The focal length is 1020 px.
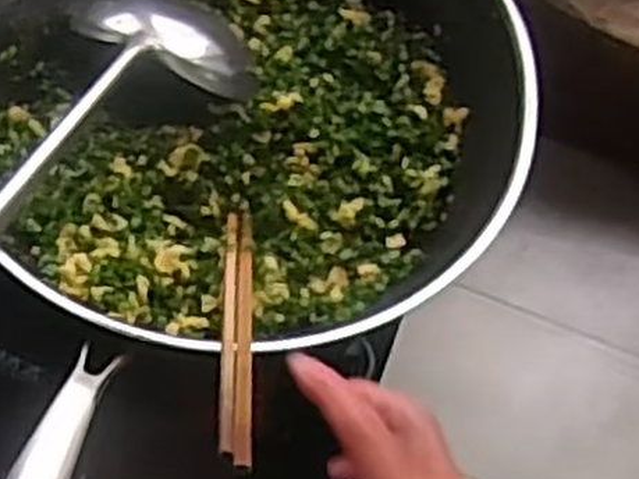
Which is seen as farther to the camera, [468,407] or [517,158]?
[468,407]

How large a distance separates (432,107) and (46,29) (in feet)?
0.84

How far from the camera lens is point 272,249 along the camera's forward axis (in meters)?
0.63

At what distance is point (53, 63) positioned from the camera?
0.67 meters

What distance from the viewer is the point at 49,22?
663 mm

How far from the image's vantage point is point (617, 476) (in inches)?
29.71

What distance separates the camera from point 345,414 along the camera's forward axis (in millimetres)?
436

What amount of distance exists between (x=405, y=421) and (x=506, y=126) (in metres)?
0.21

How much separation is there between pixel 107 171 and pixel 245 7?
0.16 metres

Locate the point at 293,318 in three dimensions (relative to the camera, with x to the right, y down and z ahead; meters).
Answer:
(-0.016, 0.045, 0.591)

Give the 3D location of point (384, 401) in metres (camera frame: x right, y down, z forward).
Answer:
(0.027, 0.071, 0.467)

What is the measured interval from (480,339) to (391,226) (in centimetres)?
19.9

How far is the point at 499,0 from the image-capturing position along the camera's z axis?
628mm

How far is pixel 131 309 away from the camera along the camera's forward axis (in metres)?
0.57

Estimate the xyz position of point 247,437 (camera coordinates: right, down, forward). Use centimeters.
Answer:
(-3.1, 8.4, 44.0)

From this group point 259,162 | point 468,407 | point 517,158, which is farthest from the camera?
point 468,407

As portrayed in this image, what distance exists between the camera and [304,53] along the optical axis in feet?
2.22

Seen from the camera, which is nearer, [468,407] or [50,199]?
[50,199]

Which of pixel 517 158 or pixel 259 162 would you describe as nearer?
pixel 517 158

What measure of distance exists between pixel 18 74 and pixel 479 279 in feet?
1.28

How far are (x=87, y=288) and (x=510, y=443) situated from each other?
0.35 metres

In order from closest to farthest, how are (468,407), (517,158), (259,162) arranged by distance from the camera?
1. (517,158)
2. (259,162)
3. (468,407)

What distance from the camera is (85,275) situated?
57.1cm
